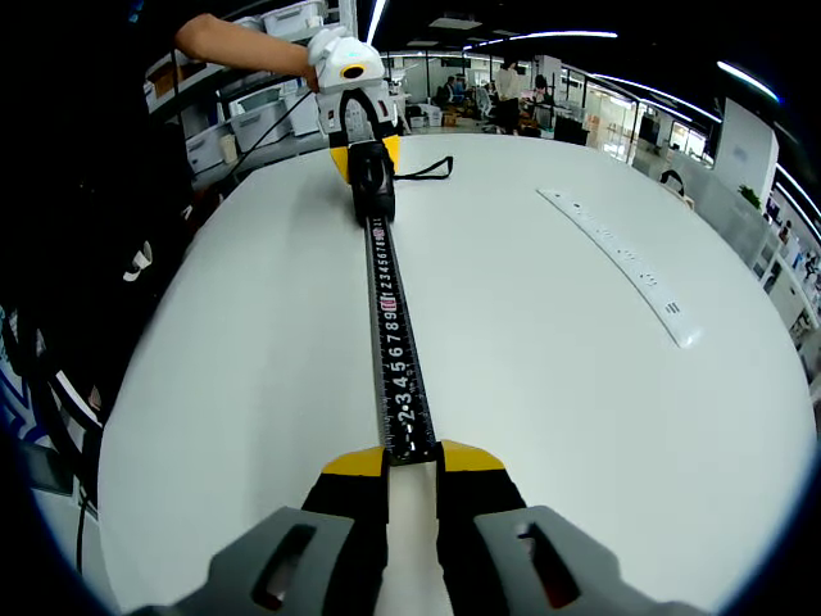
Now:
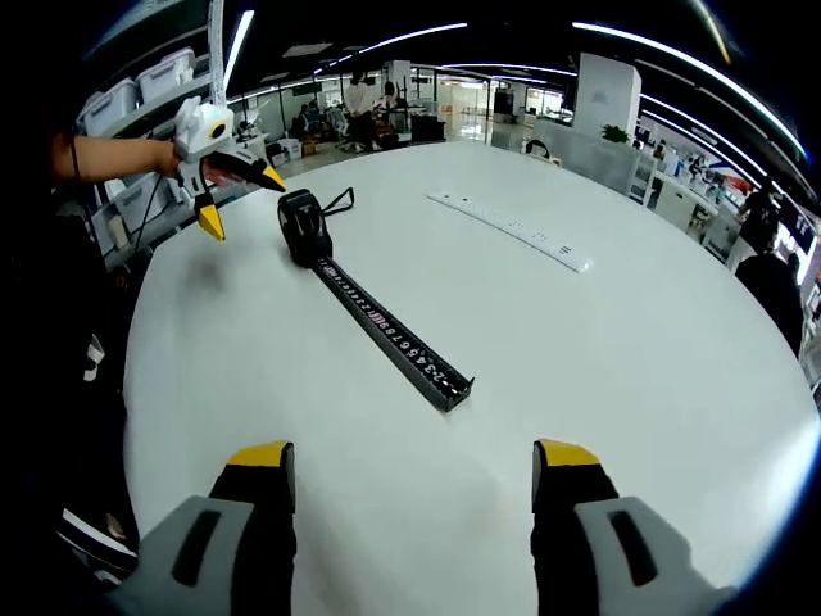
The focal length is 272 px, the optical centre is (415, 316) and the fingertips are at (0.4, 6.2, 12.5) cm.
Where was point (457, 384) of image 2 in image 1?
[420, 439]
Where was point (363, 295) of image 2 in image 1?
[393, 271]
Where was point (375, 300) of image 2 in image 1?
[400, 282]
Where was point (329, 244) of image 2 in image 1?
[390, 204]
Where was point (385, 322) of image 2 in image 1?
[394, 313]
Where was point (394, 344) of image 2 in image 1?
[382, 345]
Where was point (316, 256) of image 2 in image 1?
[373, 213]
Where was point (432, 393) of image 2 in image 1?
[384, 436]
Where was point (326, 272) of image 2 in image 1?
[372, 234]
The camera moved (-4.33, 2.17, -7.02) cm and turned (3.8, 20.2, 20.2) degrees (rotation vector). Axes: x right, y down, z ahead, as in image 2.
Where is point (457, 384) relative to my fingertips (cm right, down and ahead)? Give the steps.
Match in image 1: (420, 439)
Lens distortion: small
With the camera's turn undone = (420, 439) rotated by (-3.8, -20.2, -20.2) degrees = (371, 473)
Parallax in y = 473 - 384 = 89 px
Pixels from centre = 473 - 316 = 157 px
Depth = (focal length · move down - pixels from centre · move ahead) / parallax = (272 · 2.17 - 157 · (-7.02)) / 89 = (590.24 - (-1102.14)) / 89 = 1692.38 / 89 = 19.0 cm
Right of the camera ≈ 3.0 cm
Down from the camera ≈ 4.9 cm
From the fingertips = (right, down, depth) - fingertips = (3.0, 4.9, 19.0) - (0.4, 6.2, 12.5) = (2.6, -1.3, 6.5) cm
If I closed now, would that point be between the fingertips? no
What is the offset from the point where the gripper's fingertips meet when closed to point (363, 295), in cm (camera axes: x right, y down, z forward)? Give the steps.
Match in image 1: (393, 271)
Lens distortion: small
With the camera's turn undone = (393, 271) rotated by (-3.8, -20.2, -20.2) degrees = (279, 315)
Parallax in x = 279 - 363 = -84 px
Pixels from centre = 279 - 415 = -136 px
Depth = (focal length · move right - pixels from centre · move ahead) / parallax = (272 · (-4.33) - (-136) · (-7.02)) / (-84) = (-1177.76 - 954.72) / (-84) = -2132.48 / (-84) = 25.4 cm
Right of the camera = (x - centre x) · depth / focal length = (363 - 415) · 25.4 / 272 = -4.9 cm
Down from the camera = (y - centre y) · depth / focal length = (295 - 316) · 25.4 / 272 = -2.0 cm
From the fingertips = (right, down, depth) - fingertips = (-4.9, -2.0, 25.4) - (0.4, 6.2, 12.5) = (-5.3, -8.2, 12.9) cm
If I closed now, would that point be between the fingertips? no
